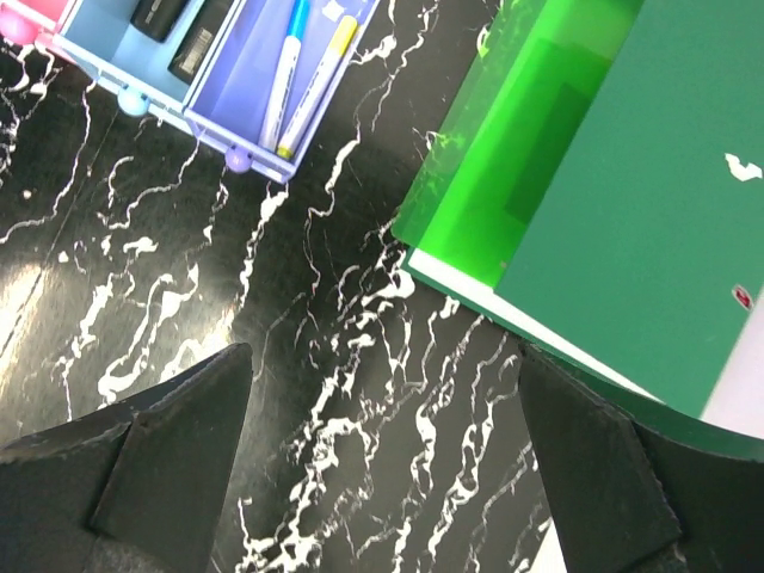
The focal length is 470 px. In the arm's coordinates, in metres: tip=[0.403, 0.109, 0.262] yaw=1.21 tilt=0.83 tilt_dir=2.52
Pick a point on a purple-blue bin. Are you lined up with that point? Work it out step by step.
Purple-blue bin: pixel (223, 114)
Where the gripper would land if lowered vertically: (303, 294)
Gap right in the image ≈ -0.058 m
Gap up in the image ≈ 0.140 m
Image right, in the arm's axes = (cos(yaw), sin(yaw)) = (cos(1.21), sin(1.21)) = (0.353, 0.936)
Image up, in the arm's axes = (-sin(yaw), cos(yaw)) = (-0.936, 0.353)
Move = gap right × image right + gap up × image up = -0.058 × (0.353, 0.936) + 0.140 × (-0.936, 0.353) = (-0.152, -0.005) m
Target = tip + move = (0.403, 0.109) + (-0.152, -0.005) = (0.251, 0.104) m
Distance to move = √((-0.152)² + (-0.005)²) = 0.152 m
Lined up (within 0.02 m)? 0.152 ≥ 0.02, so no
